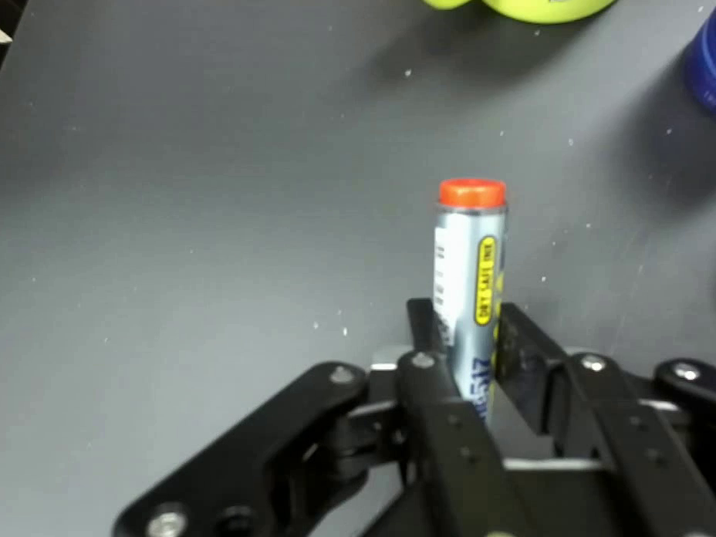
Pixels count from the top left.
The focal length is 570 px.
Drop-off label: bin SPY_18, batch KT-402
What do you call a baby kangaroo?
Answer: A joey
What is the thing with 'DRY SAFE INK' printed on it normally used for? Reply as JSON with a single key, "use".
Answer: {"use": "writing or marking"}
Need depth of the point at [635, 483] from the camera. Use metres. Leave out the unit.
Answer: 0.082
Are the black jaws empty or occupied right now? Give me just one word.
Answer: Occupied
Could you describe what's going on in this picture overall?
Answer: A black robotic gripper is holding a silvery marker-like cylinder with a red-orange end over a plain grey surface. Part of a yellow-green object shows at the top edge, and part of a blue object shows at the right. Small pale specks are scattered across the surface.
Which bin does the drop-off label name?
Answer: The label names bin SPY_18.
